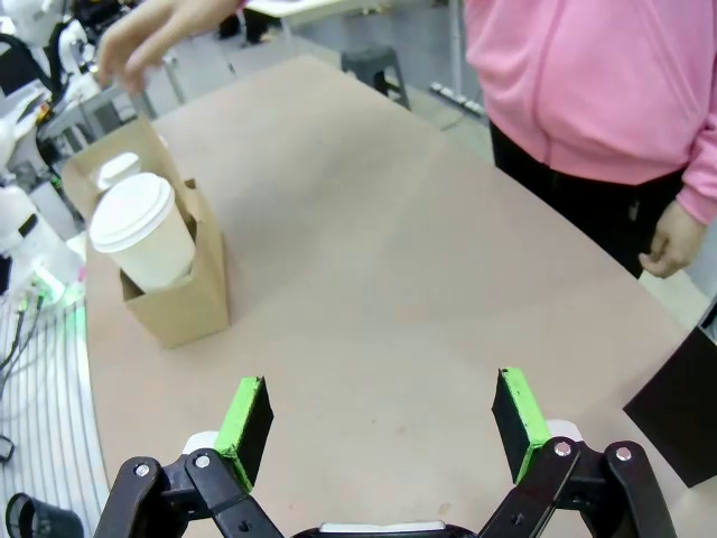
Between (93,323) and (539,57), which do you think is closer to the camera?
(539,57)

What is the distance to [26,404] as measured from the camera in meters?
0.574

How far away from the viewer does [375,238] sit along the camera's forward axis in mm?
487

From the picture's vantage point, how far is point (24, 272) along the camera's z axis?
64.8 centimetres

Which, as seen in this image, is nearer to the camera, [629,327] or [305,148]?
[629,327]

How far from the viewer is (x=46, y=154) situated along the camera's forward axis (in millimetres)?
1680

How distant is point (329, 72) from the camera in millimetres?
835

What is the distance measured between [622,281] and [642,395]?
0.526ft

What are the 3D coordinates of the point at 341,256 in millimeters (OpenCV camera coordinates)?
(-21, -26, 477)

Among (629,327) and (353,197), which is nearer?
(629,327)

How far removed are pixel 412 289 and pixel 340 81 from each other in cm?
56.7

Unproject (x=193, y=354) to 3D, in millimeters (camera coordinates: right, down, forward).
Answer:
(-184, 85, 423)

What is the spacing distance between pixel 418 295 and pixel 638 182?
303 millimetres

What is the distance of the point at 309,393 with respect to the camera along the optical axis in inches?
14.75

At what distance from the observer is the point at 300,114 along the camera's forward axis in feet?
2.364

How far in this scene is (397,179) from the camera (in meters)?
0.551

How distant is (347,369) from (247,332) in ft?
0.405

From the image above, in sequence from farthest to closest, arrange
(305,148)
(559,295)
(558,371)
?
1. (305,148)
2. (559,295)
3. (558,371)

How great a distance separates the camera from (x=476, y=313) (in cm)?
40.0

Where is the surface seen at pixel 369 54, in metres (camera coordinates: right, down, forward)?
(0.057, -1.271, 2.075)

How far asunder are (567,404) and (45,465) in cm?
78.0

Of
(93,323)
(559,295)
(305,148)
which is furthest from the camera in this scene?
(305,148)

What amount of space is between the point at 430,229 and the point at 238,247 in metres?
0.248
